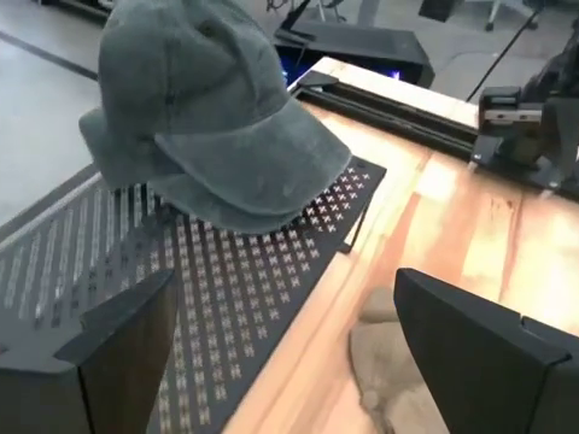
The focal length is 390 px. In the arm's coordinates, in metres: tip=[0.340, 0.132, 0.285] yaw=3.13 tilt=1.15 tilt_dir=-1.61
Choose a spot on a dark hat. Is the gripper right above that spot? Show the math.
Dark hat: pixel (210, 115)
Going straight down, the gripper lands: below the image
Gap right in the image ~ -0.041 m
Gap up in the image ~ 0.209 m
Image right, in the arm's axes = (cos(yaw), sin(yaw)) = (cos(3.13), sin(3.13)) = (-1.000, 0.012)
Image up, in the arm's axes = (-sin(yaw), cos(yaw)) = (-0.012, -1.000)
Move = gap right * image right + gap up * image up = -0.041 * (-1.000, 0.012) + 0.209 * (-0.012, -1.000) = (0.038, -0.209) m
New position = tip + move = (0.340, 0.132) + (0.038, -0.209) = (0.378, -0.077) m
Length of the move = sqrt(0.038**2 + (-0.209)**2) = 0.212 m
Lined up (within 0.02 m)? 0.212 >= 0.02, so no
